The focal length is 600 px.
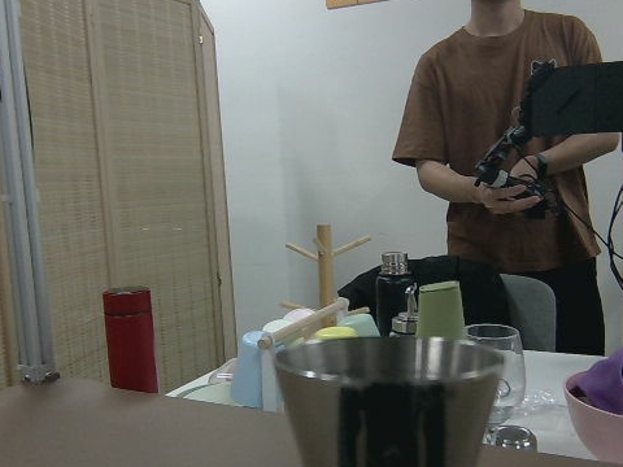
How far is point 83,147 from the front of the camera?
1606 mm

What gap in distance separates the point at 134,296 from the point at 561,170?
1.06 m

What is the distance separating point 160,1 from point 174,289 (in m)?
0.87

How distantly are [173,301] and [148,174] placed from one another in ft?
1.31

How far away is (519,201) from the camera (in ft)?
4.12

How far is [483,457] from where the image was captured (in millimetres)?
550

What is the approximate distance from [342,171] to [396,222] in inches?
13.18

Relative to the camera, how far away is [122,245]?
1.73 metres

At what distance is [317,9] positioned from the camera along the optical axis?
2.66 m

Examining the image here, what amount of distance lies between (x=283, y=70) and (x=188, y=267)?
3.934ft

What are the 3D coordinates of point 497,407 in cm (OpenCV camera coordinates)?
(19.9, 18.7, 63.2)

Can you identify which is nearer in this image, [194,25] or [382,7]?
[194,25]

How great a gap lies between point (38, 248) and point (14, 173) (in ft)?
0.34

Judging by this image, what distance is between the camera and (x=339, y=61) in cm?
264.6

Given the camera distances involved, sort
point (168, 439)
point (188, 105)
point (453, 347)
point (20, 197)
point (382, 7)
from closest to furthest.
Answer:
point (453, 347), point (168, 439), point (20, 197), point (188, 105), point (382, 7)

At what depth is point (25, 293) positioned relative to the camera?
818mm

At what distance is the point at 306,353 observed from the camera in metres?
0.16

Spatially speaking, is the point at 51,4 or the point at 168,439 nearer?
the point at 168,439

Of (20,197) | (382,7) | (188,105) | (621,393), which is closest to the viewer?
(621,393)

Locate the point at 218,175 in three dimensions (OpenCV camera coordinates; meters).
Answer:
(-0.325, -0.202, 2.145)

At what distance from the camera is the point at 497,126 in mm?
1476

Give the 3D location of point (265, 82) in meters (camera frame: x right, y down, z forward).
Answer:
(-0.209, -0.690, 2.799)
